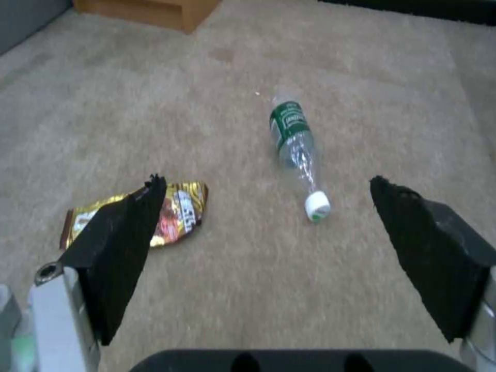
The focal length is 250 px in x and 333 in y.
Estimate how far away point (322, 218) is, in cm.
35.9
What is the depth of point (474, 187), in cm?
39.1
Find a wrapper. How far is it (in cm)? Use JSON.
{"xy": [185, 200], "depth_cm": 35.0}
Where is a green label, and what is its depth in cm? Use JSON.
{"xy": [288, 122], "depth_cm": 37.6}
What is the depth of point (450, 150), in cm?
43.9
